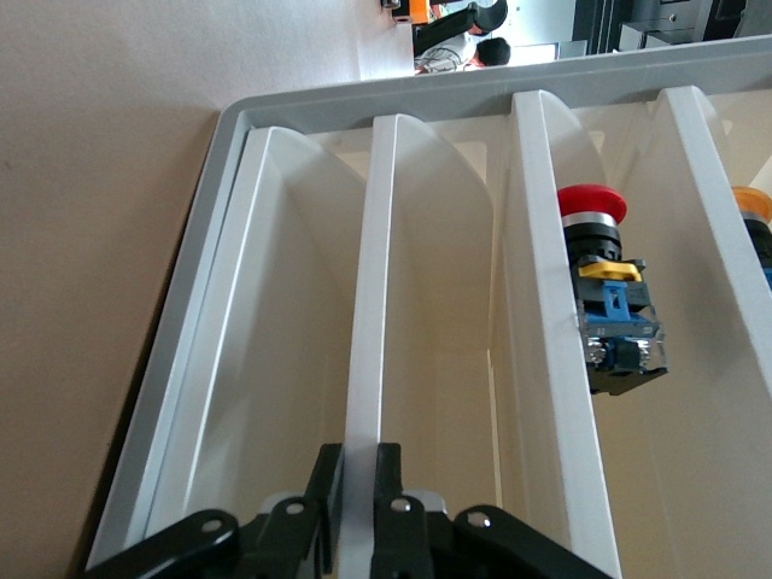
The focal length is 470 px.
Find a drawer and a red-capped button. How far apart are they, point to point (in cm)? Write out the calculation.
Drawer: pixel (366, 302), depth ≈ 17.6 cm
Red-capped button: pixel (603, 290), depth ≈ 16.6 cm
Difference in the image plane ≈ 8.5 cm
Depth difference = 17.6 − 16.6 = 1.0 cm
Total distance = √(difference in the image plane² + depth difference²) = √(8.5² + 1.0²) = 8.6 cm
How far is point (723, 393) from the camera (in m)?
0.16
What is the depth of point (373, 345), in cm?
16.6
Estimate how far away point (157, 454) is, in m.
0.16
